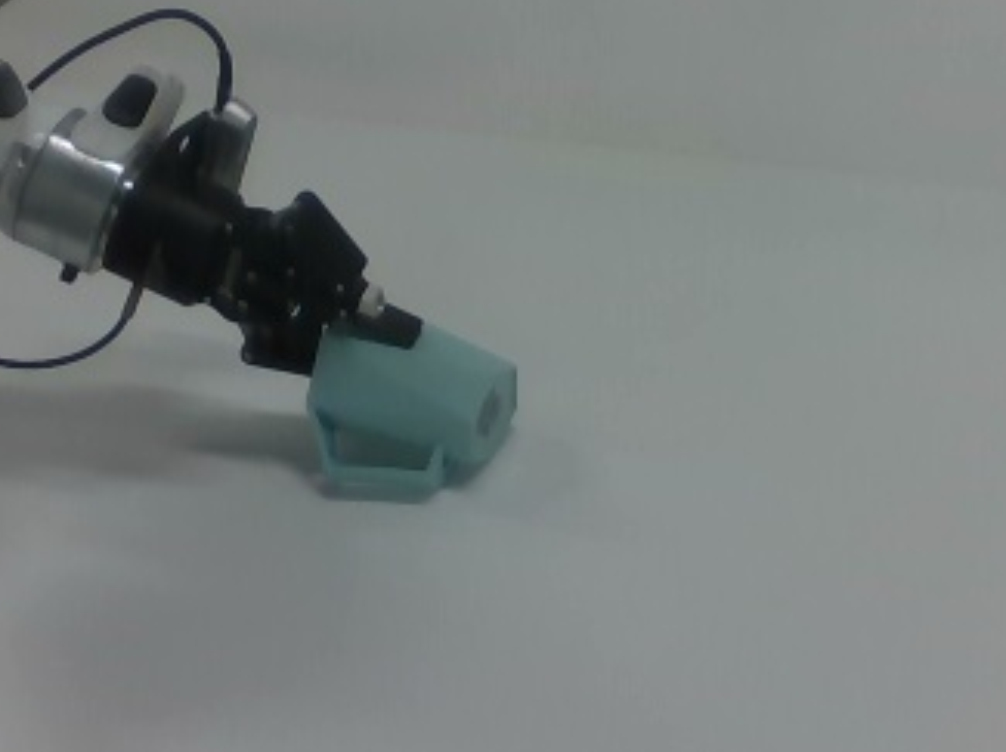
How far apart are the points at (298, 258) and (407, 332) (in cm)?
7.6
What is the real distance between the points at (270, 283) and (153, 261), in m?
0.07
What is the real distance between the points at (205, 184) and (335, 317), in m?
0.11
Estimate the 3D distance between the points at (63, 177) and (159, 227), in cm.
6.1
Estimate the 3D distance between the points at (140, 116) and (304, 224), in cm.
11.5
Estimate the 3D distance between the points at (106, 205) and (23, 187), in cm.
5.0
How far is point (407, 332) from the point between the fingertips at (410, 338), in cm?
1.1
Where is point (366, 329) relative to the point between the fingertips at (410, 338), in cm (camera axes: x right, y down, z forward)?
-2.5, -0.5, 0.0
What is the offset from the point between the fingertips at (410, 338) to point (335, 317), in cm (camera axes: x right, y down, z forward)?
-4.4, -1.3, 0.2
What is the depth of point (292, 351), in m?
1.12
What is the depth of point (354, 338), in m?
1.10
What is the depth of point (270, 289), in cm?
108.7
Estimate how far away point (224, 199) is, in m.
1.08
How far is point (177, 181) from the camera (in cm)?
108.5
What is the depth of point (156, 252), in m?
1.07
